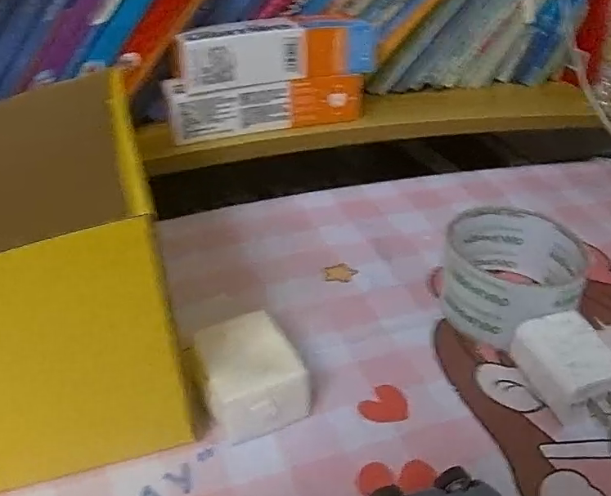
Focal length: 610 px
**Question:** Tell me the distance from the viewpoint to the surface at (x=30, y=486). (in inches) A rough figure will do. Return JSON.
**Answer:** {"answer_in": 10}

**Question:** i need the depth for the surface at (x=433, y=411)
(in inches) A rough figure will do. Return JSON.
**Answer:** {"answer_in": 11}

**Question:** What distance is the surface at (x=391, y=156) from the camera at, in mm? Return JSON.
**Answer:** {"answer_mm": 674}

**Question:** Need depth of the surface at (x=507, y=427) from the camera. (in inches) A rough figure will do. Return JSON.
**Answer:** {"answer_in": 11}

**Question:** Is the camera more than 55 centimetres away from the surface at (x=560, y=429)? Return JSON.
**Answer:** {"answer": false}

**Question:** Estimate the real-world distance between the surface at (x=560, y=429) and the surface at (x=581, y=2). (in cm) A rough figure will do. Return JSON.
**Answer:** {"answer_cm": 48}

